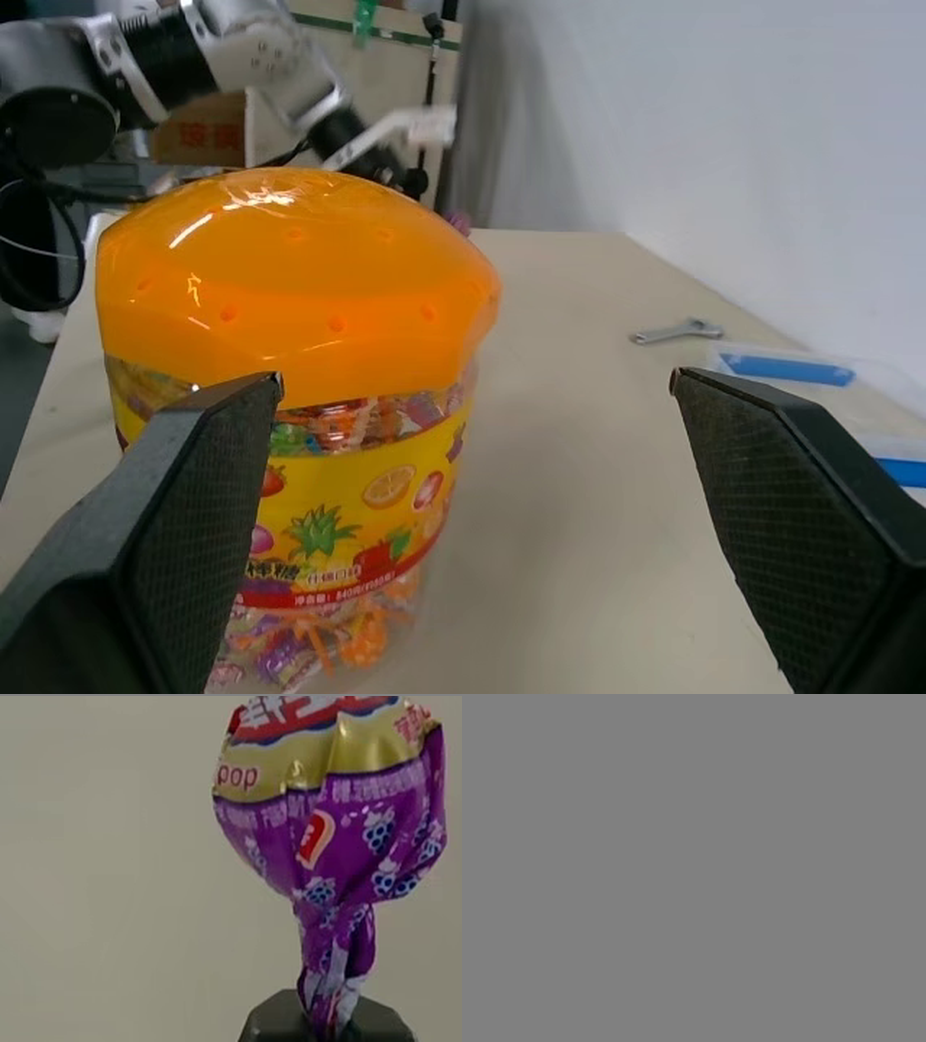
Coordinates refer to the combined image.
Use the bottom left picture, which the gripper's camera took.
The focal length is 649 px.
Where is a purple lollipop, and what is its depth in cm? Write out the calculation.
Location: (325, 790)
Endpoints: (263, 877), (444, 793)
Apparent size = √((444 − 263)² + (877 − 793)²) = 200 px
Actual size ≈ 2.5 cm
Distance from the camera = focal length × actual size ÷ apparent size = 649 × 2.5 ÷ 200 = 8.1 cm
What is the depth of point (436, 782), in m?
0.079
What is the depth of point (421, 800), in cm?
7.7
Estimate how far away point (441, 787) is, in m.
0.080
